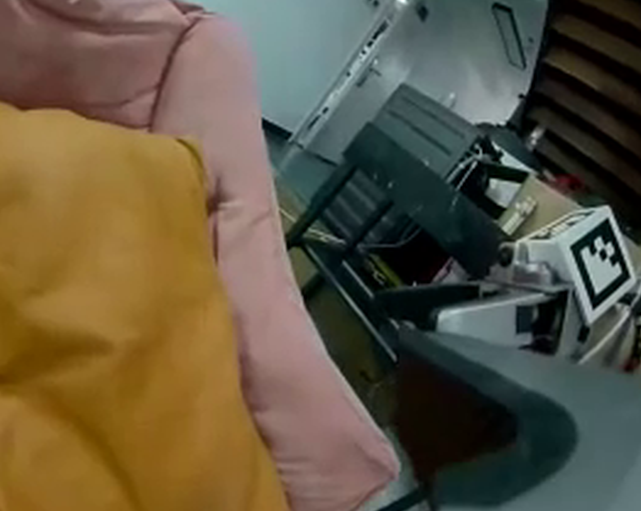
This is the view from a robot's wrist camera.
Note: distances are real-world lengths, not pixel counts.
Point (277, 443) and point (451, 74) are 15.7 feet apart.
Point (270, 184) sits 1.8 feet from the camera.
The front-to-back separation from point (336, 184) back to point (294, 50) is 4.4 feet.
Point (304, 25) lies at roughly 8.4 feet from the camera.
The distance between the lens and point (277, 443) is 1.4 feet.
